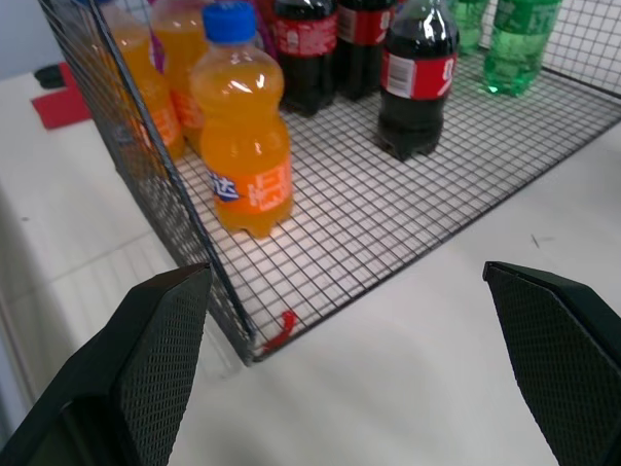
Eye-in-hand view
Query: What depth does the camera see the spot at column 64, row 298 at in inches? A rough figure will do.
Result: about 11 inches
Query: how far away is the spot at column 114, row 199 from the camera in this shot
(Unit: inches) A rough figure will do.
Result: about 14 inches
Query: Who is nearer to the camera, the spot at column 344, row 439 or the spot at column 581, row 364?
Result: the spot at column 581, row 364
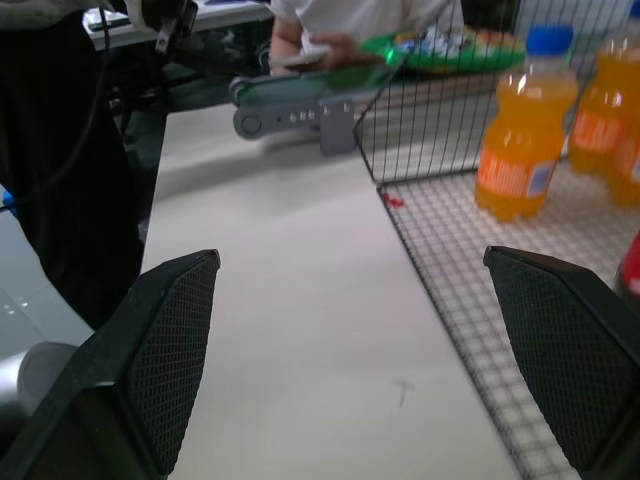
Query: What depth does the camera see the spot at column 547, row 122 at in inches? A rough figure will do.
Result: about 12 inches
Query: how far away is the spot at column 252, row 132 from the camera in this shot
(Unit: inches) A rough figure will do.
Result: about 17 inches
Query: Who is nearer to the camera, the spot at column 472, row 238 or the spot at column 415, row 20?
Result: the spot at column 472, row 238
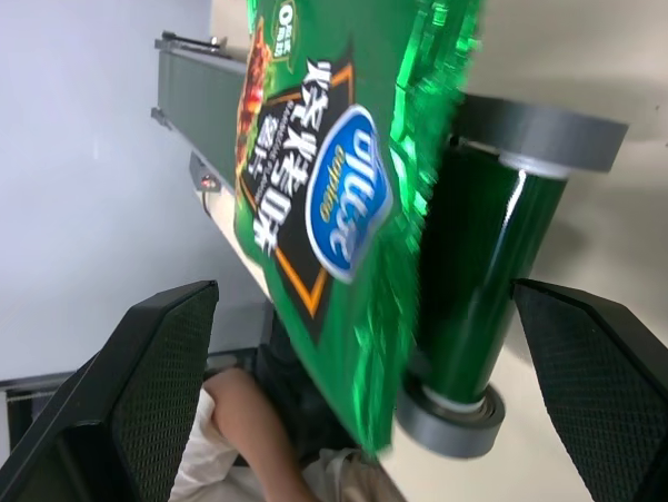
Query: What depth does the camera see the spot at column 292, row 205 at in inches? A rough figure will do.
Result: about 6 inches
Query: how far away is the spot at column 298, row 35 from the camera in this shot
(Unit: inches) A rough figure will do.
Result: about 6 inches
Query: Who is nearer to the camera, the spot at column 529, row 239 or the spot at column 135, row 322?
Result: the spot at column 135, row 322
